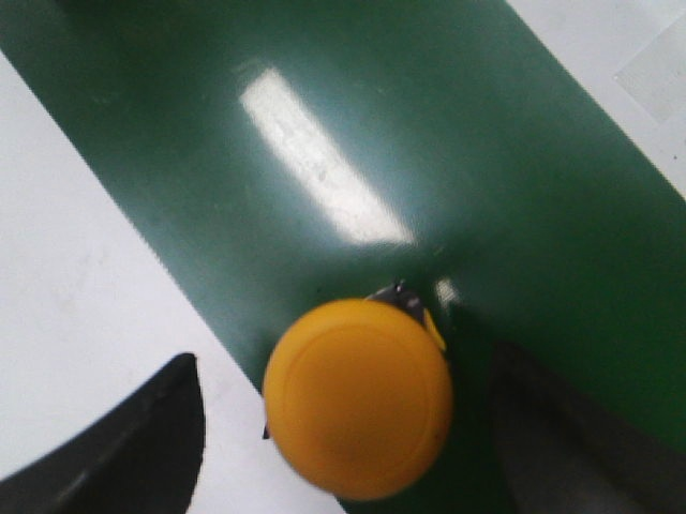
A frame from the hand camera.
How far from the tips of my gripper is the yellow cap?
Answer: 3.2 cm
